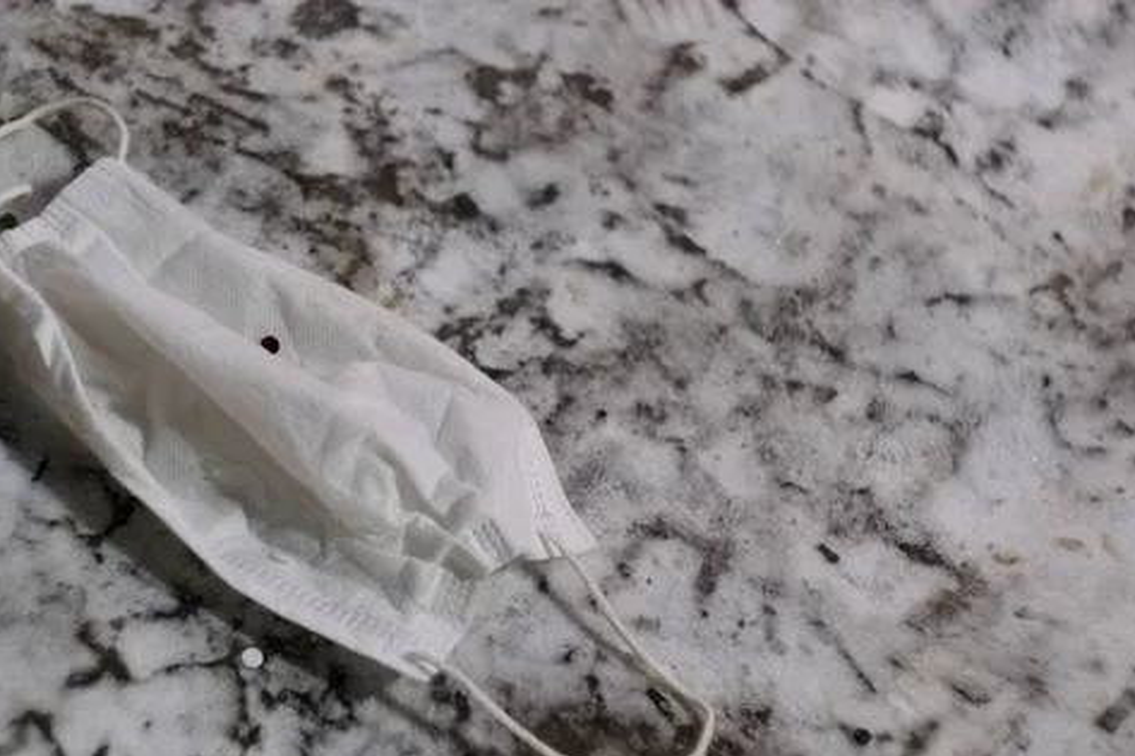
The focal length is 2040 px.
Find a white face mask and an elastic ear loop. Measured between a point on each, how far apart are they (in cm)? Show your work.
White face mask: pixel (274, 423), depth ≈ 49.4 cm
Elastic ear loop: pixel (639, 661), depth ≈ 51.7 cm
Offset in the image plane ≈ 10.9 cm
Depth offset = 51.7 - 49.4 = 2.3 cm
Distance = √(offset in the image plane² + depth offset²) = √(10.9² + 2.3²) = 11.1 cm
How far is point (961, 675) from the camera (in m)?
0.527
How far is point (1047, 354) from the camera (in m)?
0.589
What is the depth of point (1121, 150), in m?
0.637
